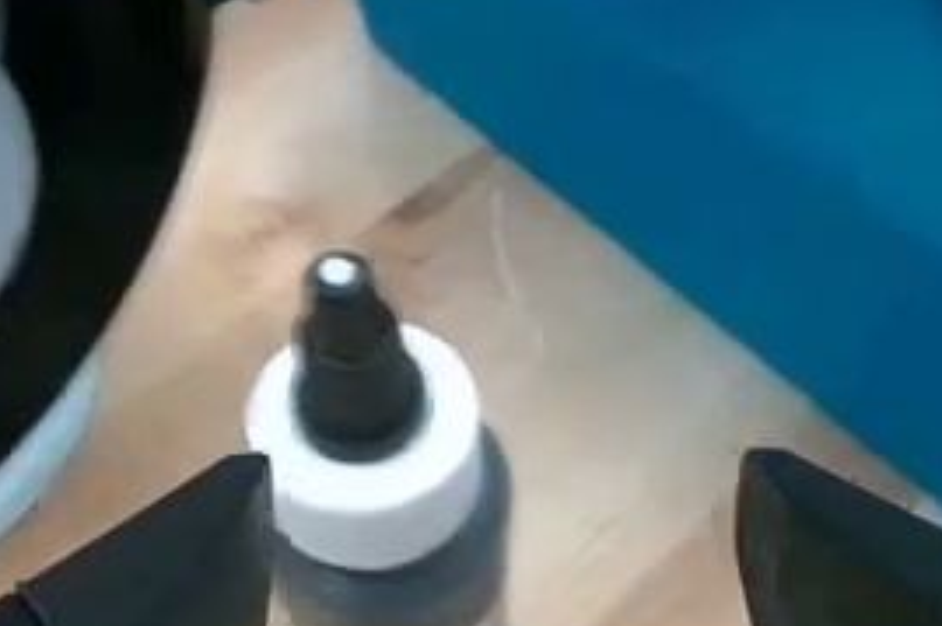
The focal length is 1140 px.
the black cap located at (358, 386)_width: 1.1 cm
lens-to-black cap located at (358, 386) distance: 11.4 cm
